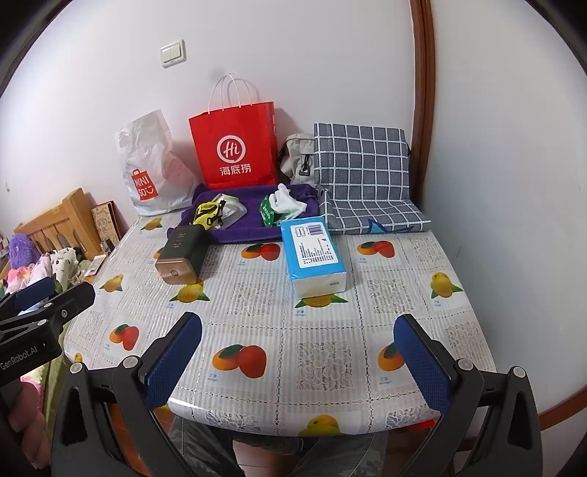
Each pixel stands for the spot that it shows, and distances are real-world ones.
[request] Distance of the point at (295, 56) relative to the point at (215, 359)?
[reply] Approximately 78.5 cm.
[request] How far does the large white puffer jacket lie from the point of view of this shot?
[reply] Not in frame.
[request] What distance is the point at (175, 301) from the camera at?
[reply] Approximately 38.3 cm.
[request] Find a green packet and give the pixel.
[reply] (270, 215)
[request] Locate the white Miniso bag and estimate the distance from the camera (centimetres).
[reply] (150, 173), 51.1 cm
